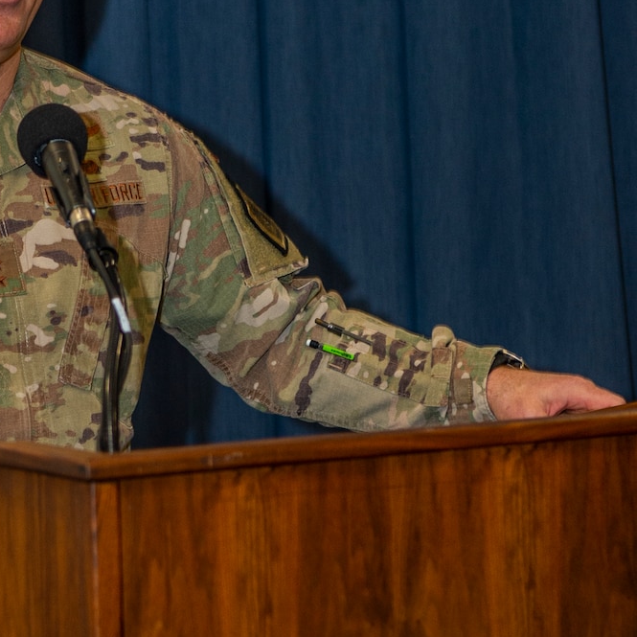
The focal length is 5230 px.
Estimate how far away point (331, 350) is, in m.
4.74
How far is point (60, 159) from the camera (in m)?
4.40
